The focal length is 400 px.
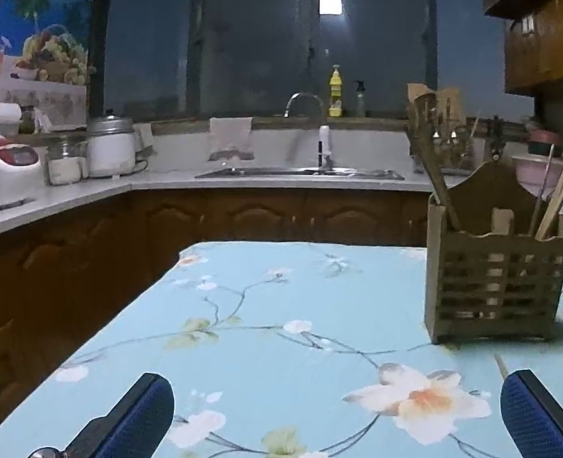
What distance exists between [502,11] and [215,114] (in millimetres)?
1621

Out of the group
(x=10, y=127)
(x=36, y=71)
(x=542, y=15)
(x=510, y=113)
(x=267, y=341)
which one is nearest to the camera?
(x=267, y=341)

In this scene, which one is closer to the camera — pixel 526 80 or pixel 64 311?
pixel 64 311

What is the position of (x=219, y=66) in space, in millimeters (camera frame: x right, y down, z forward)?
(-367, -916, 2107)

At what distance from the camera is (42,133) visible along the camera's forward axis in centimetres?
163.8

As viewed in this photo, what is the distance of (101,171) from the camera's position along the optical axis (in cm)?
176.9

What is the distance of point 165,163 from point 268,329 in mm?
1831

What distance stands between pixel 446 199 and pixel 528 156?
1.542m

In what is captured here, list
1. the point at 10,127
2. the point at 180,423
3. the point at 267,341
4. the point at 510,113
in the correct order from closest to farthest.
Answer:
the point at 180,423, the point at 267,341, the point at 10,127, the point at 510,113

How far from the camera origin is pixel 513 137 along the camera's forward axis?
68.02 inches

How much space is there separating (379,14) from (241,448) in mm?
2207

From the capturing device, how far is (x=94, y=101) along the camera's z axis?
7.237 ft

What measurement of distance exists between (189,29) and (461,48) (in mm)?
1530

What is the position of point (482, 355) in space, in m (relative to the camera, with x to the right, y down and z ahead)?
(0.192, 0.121, 0.334)

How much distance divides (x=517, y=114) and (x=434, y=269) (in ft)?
6.449

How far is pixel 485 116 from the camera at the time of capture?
73.79 inches

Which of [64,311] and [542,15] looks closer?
[64,311]

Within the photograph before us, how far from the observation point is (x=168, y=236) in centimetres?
154.7

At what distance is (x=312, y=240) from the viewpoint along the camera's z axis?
57.50 inches

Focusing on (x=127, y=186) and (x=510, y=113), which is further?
(x=510, y=113)

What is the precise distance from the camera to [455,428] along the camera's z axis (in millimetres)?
241

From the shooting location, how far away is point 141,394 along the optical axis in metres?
0.092

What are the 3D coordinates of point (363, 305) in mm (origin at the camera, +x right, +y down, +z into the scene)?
(99, 93, 468)
